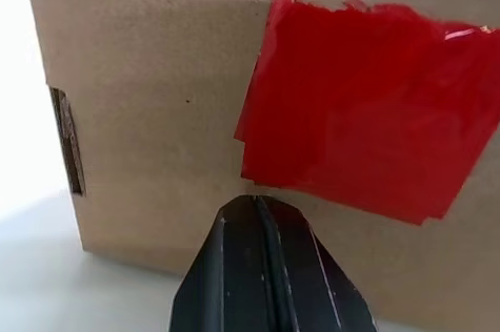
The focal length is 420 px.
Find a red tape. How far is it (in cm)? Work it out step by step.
Position in the image: (376, 104)
Edges: (254, 71), (493, 132)
Apparent size = √((493 − 254)² + (132 − 71)²) = 247 px
Physical size ≈ 4.1 cm
Depth = focal length × physical size ÷ apparent size = 420 × 4.1 ÷ 247 = 7.0 cm
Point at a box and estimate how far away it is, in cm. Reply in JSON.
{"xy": [151, 15], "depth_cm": 7.8}
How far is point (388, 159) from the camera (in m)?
0.07
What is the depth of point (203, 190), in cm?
9.8
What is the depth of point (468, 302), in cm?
10.0
